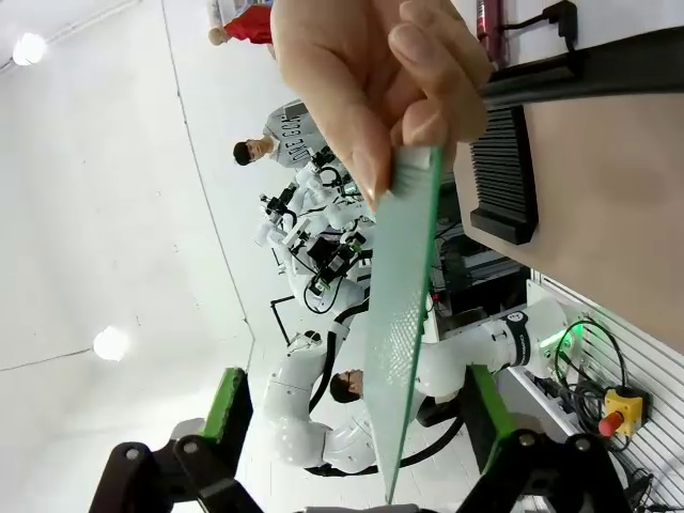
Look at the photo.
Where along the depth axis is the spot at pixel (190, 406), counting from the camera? 409.7 cm.
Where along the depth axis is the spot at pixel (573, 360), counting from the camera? 76.6 cm.
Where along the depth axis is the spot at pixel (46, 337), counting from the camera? 460.0 cm.
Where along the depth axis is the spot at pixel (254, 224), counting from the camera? 478.4 cm.
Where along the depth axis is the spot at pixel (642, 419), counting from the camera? 54.5 cm.
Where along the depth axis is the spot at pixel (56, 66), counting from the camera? 365.6 cm.
